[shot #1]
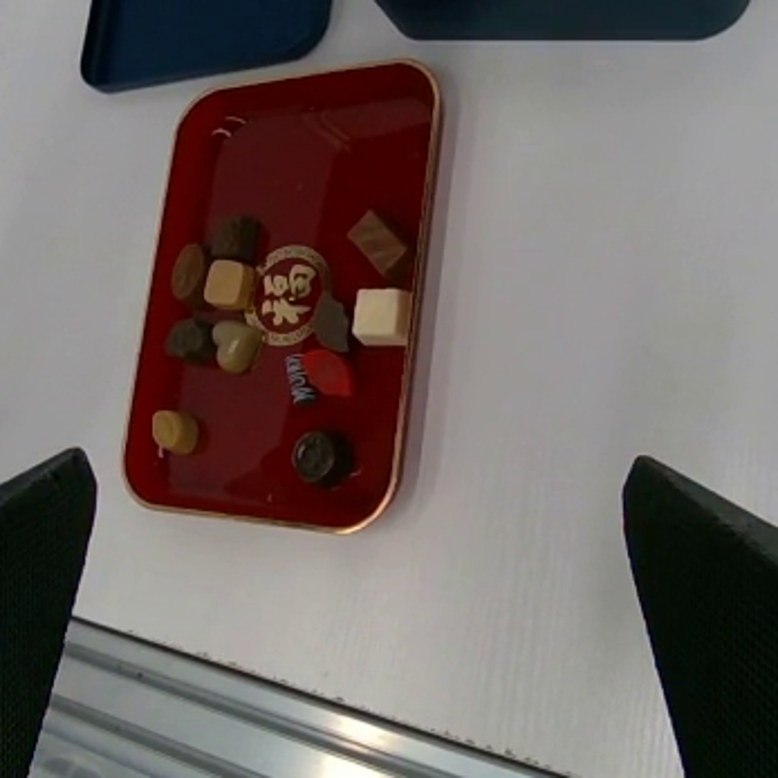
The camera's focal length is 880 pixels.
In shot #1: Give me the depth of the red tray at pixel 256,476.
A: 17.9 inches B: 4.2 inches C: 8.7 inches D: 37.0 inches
A
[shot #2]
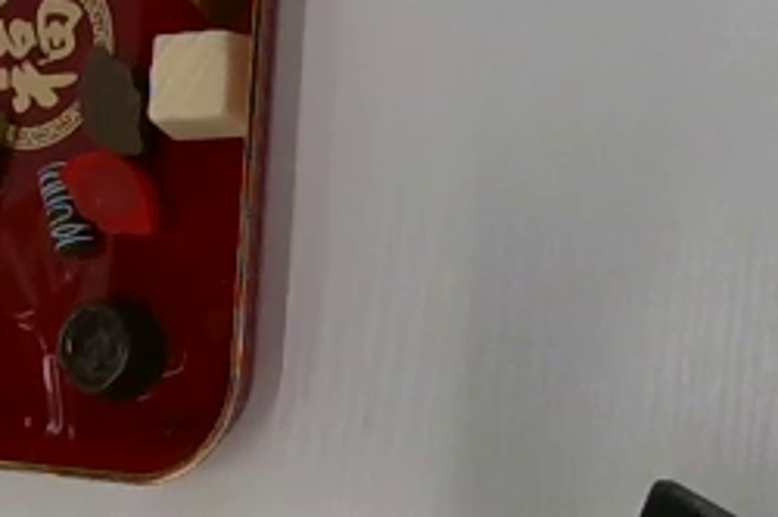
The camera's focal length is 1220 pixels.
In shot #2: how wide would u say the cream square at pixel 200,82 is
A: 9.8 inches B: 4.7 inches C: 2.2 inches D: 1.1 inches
D
